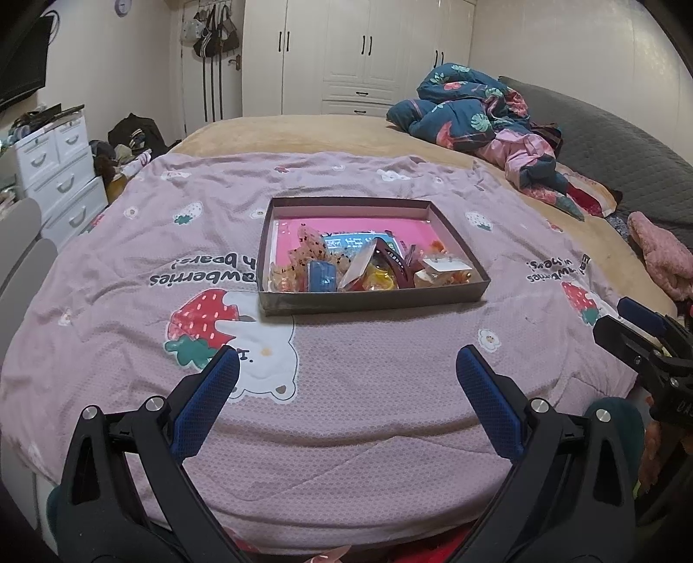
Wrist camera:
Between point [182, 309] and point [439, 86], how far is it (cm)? About 155.5 centimeters
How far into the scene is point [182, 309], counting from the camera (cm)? About 28.0 centimeters
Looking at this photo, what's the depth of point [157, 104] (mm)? About 1863 millimeters
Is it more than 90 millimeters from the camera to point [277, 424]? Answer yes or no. Yes
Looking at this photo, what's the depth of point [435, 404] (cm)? About 22.7 centimeters
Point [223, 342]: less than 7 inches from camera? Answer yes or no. No
